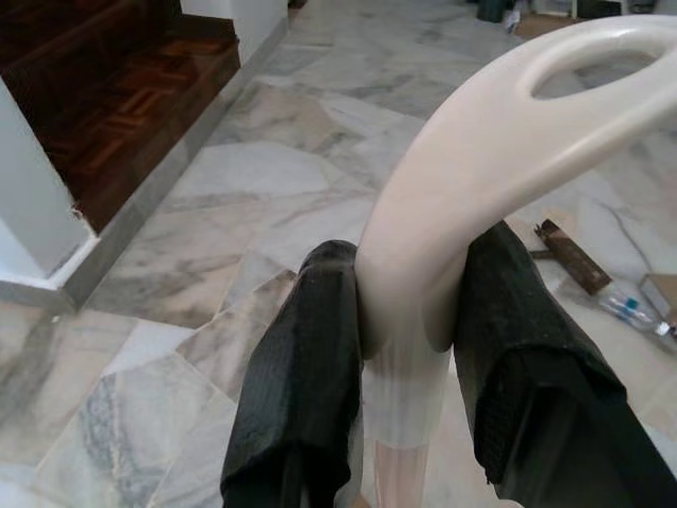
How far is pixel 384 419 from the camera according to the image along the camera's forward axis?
11.0 centimetres

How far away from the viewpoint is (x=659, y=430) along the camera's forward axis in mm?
779

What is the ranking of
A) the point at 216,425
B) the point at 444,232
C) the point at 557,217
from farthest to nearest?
the point at 557,217 → the point at 216,425 → the point at 444,232

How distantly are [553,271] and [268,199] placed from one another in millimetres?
750

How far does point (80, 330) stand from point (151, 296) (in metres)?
0.151

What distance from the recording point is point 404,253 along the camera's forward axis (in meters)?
0.067

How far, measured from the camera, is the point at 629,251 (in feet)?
3.529

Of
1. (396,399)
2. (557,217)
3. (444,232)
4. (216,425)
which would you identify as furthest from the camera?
(557,217)

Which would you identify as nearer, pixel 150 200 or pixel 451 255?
pixel 451 255

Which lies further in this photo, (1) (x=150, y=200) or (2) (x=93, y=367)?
(1) (x=150, y=200)

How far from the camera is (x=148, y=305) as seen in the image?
929mm

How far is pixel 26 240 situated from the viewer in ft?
2.581

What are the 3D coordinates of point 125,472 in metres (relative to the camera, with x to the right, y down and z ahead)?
(-0.365, 0.379, 0.717)

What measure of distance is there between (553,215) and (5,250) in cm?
127.1

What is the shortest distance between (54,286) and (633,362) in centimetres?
118.3

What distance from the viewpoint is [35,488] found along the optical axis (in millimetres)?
700

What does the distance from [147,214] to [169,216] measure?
0.054 meters

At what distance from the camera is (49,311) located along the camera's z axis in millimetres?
912

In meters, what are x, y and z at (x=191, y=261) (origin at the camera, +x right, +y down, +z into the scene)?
(-0.354, 0.032, 1.012)

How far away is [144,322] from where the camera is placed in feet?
2.958

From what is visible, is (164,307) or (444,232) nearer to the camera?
(444,232)

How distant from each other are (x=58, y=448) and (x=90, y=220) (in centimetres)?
44.3

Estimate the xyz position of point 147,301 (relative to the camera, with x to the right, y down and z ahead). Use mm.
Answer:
(-427, 116, 937)
